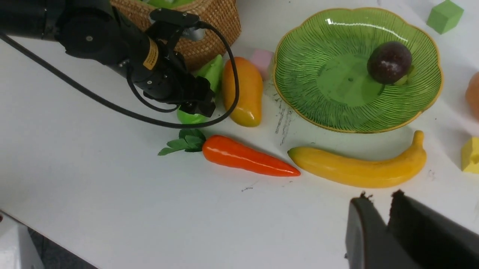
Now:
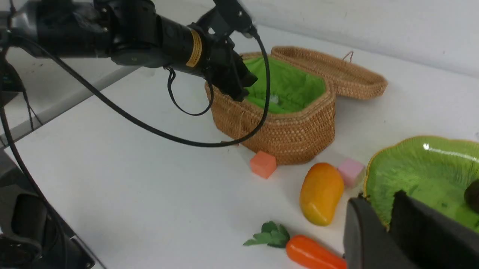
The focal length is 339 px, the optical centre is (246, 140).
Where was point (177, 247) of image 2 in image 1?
[92, 175]
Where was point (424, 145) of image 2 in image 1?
[328, 20]
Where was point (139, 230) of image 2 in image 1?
[45, 167]
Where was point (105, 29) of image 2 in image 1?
moved
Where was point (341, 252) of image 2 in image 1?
[259, 143]
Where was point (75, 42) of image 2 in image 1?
moved
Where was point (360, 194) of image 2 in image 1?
[272, 84]
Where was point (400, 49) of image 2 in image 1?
out of view
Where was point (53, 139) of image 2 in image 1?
out of view
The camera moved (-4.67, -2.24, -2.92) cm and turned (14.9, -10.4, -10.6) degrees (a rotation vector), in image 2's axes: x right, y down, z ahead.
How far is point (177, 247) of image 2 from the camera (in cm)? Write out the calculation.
Same point in image 1: (92, 175)
Lens distortion: small
Without the rotation = (92, 175) rotated by (-14.9, 10.4, 10.6) degrees = (144, 239)
Disparity in x = 144 - 177 = -33 px
Pixels from centre = 144 - 246 = -102 px
Depth = (focal length * move right - pixels from centre * move ahead) / disparity = (339 * (-4.67) - (-102) * (-2.92)) / (-33) = (-1583.13 - 297.84) / (-33) = -1880.97 / (-33) = 57.0 cm
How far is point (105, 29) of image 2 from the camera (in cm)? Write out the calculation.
Same point in image 1: it moved, so can't triangulate
Depth ≈ 35.0 cm
